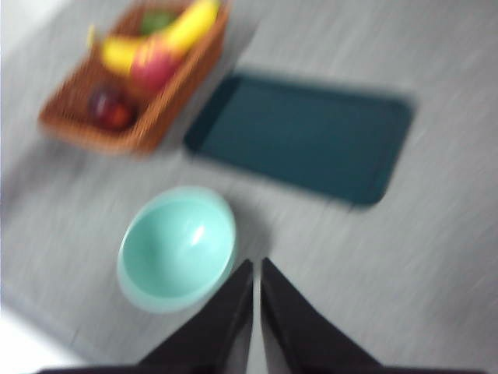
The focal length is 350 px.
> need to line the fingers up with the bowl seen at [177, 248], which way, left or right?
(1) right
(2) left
2
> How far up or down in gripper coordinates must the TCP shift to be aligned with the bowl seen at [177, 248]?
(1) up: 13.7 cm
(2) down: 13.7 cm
2
